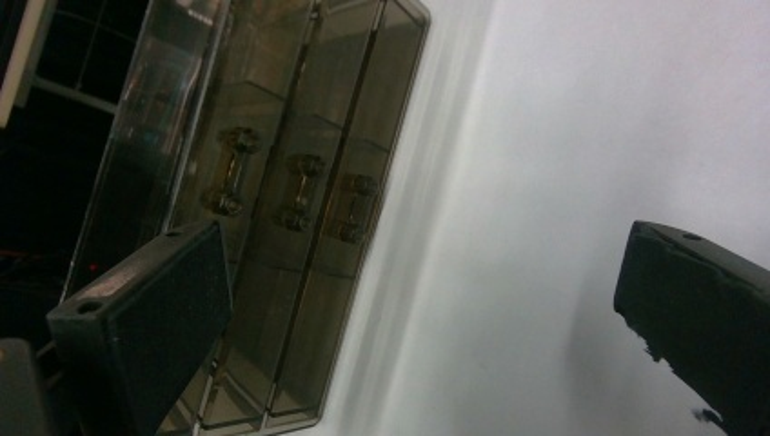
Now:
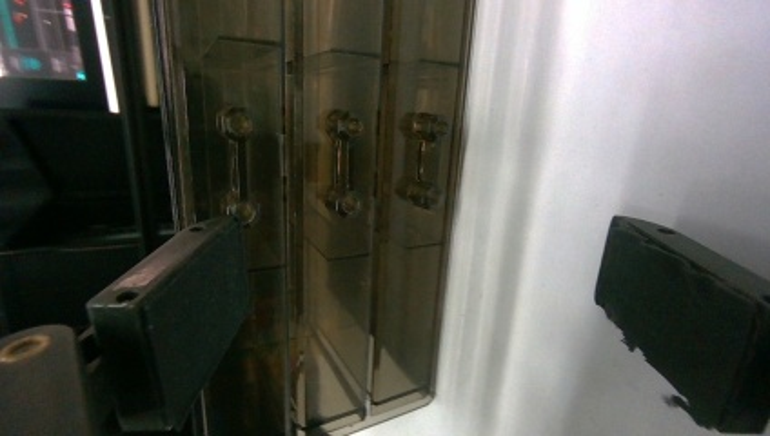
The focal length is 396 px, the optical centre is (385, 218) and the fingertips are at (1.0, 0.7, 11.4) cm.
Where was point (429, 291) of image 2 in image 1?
[336, 317]
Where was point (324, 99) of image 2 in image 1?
[300, 144]
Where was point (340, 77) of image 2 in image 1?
[314, 133]
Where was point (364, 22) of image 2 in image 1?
[338, 103]
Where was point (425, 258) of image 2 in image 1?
[338, 289]
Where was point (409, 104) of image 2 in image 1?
[352, 168]
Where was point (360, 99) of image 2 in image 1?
[322, 152]
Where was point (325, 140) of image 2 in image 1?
[290, 175]
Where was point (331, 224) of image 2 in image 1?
[282, 239]
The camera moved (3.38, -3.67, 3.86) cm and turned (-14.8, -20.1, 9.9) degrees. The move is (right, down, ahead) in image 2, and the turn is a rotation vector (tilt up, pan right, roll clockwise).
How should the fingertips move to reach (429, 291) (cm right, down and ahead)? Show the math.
Match in image 1: (336, 317)
Lens distortion: small
With the camera's turn undone = (336, 317) rotated by (14.8, 20.1, -9.9) degrees = (485, 208)
Shift in y = 208 - 291 = -83 px
Pixels from centre = 208 - 218 = -10 px
Depth = (focal length × move down - pixels from centre × move ahead) / shift = (396 × (-3.67) - (-10) × 3.86) / (-83) = (-1453.32 - (-38.6)) / (-83) = -1414.72 / (-83) = 17.0 cm
Right of the camera = (x - centre x) × depth / focal length = (429 - 385) × 17.0 / 396 = 1.9 cm
Down from the camera = (y - centre y) × depth / focal length = (291 - 218) × 17.0 / 396 = 3.1 cm
From the fingertips = (right, down, depth) - fingertips = (1.9, 3.1, 17.0) - (1.0, 0.7, 11.4) = (0.9, 2.4, 5.6) cm
Between the fingers? no
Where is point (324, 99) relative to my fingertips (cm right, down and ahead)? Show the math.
Match in image 1: (300, 144)
Lens distortion: small
With the camera's turn undone = (300, 144) rotated by (14.8, 20.1, -9.9) degrees = (418, 37)
Shift in x = 418 - 324 = 94 px
Pixels from centre = 418 - 385 = 33 px
Depth = (focal length × move right - pixels from centre × move ahead) / shift = (396 × 3.38 - 33 × 3.86) / 94 = (1338.48 - 127.38) / 94 = 1211.1 / 94 = 12.9 cm
Right of the camera = (x - centre x) × depth / focal length = (324 - 385) × 12.9 / 396 = -2.0 cm
Down from the camera = (y - centre y) × depth / focal length = (99 - 218) × 12.9 / 396 = -3.9 cm
From the fingertips = (right, down, depth) - fingertips = (-2.0, -3.9, 12.9) - (1.0, 0.7, 11.4) = (-3.0, -4.6, 1.5) cm
Between the fingers? no
